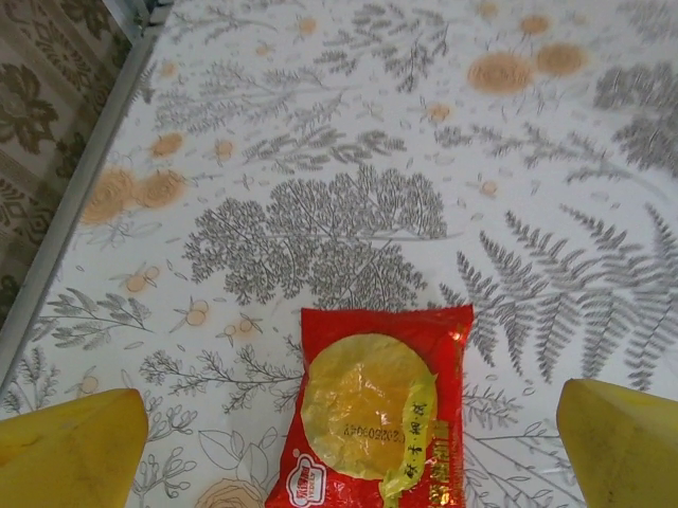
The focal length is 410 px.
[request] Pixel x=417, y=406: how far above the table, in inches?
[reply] 0.8 inches.
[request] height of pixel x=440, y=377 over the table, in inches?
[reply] 0.7 inches.
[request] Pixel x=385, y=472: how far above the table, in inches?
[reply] 0.7 inches.
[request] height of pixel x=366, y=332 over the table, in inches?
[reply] 0.7 inches.
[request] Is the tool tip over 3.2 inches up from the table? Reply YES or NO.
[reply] YES.
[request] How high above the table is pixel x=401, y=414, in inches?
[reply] 0.8 inches.
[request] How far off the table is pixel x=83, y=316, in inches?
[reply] 0.0 inches.
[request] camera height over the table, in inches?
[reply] 8.2 inches.
